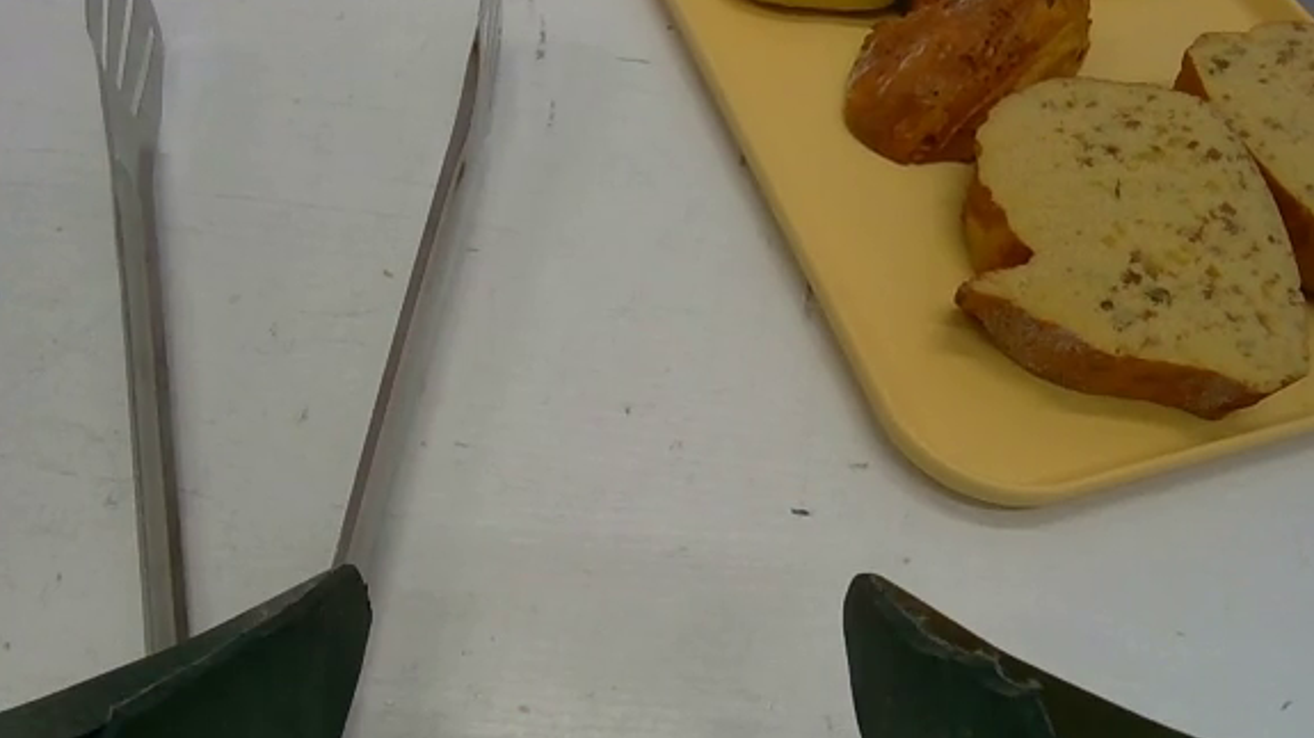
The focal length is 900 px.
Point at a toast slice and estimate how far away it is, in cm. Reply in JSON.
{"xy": [1123, 225], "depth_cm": 24.0}
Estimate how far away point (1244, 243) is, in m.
0.240
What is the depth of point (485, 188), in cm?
26.7
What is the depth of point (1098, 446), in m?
0.234
